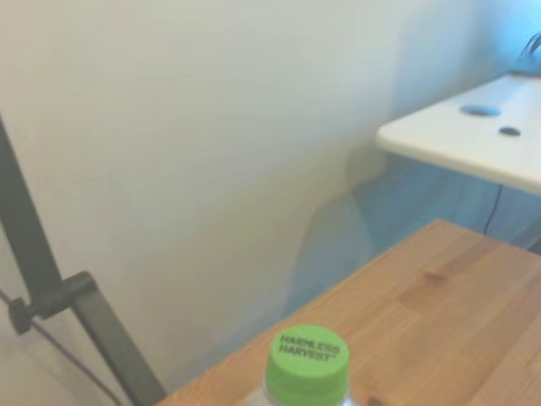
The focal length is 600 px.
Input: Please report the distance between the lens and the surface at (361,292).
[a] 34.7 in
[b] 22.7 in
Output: [b] 22.7 in
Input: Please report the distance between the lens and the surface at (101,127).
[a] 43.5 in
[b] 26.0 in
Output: [b] 26.0 in
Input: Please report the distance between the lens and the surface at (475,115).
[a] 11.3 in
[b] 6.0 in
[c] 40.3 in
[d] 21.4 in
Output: [c] 40.3 in
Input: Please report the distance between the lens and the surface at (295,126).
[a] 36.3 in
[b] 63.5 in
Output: [a] 36.3 in
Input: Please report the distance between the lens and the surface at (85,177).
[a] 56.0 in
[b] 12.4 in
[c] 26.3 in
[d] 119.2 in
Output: [c] 26.3 in
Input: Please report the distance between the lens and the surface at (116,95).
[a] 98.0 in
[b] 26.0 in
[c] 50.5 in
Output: [b] 26.0 in
